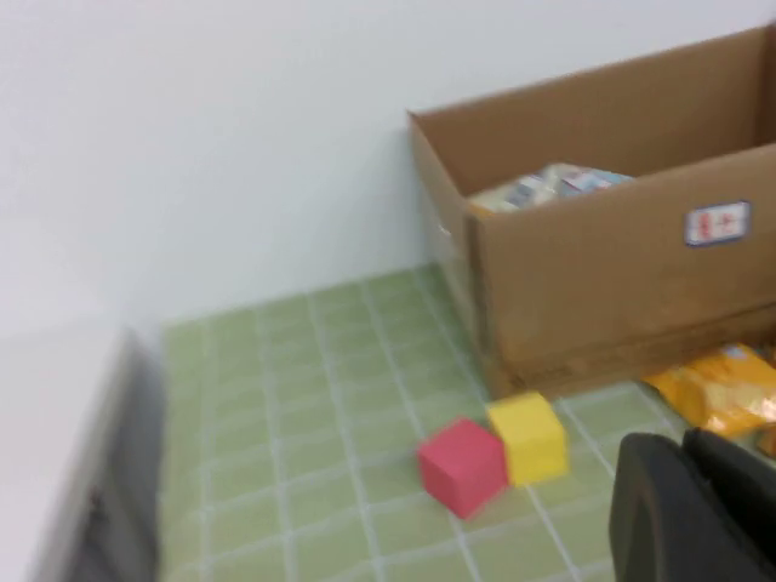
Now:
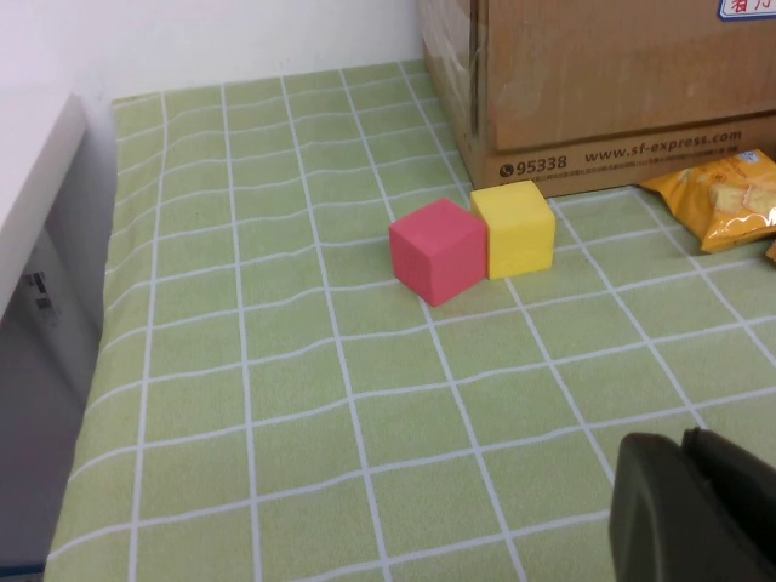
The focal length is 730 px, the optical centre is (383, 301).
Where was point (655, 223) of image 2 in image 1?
[657, 417]
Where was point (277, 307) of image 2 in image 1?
[318, 529]
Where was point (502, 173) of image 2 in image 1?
[513, 383]
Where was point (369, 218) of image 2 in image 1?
[396, 430]
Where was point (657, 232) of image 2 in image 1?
[660, 425]
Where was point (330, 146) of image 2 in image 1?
[356, 358]
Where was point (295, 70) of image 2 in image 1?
[320, 286]
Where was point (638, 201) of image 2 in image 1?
[639, 395]
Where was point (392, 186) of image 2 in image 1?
[415, 395]
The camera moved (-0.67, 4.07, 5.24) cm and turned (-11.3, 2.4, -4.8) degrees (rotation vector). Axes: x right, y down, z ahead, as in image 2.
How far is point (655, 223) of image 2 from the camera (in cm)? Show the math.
Match in image 1: (657, 417)
Lens distortion: small
Corrected for the turn = (657, 417) rotated by (11.3, -2.4, 4.8) degrees = (615, 292)
Shift in y = 292 - 223 = 69 px
Pixels from centre = 292 - 301 = -9 px
Depth = (focal length * move down - pixels from centre * move ahead) / shift = (730 * 4.07 - (-9) * 5.24) / 69 = (2971.1 - (-47.16)) / 69 = 3018.26 / 69 = 43.7 cm
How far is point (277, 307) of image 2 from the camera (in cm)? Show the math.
Match in image 1: (318, 529)
Lens distortion: small
Corrected for the turn = (318, 529) rotated by (11.3, -2.4, 4.8) degrees = (278, 372)
Shift in y = 372 - 307 = 65 px
Pixels from centre = 372 - 301 = 71 px
Depth = (focal length * move down - pixels from centre * move ahead) / shift = (730 * 4.07 - 71 * 5.24) / 65 = (2971.1 - 372.04) / 65 = 2599.06 / 65 = 40.0 cm
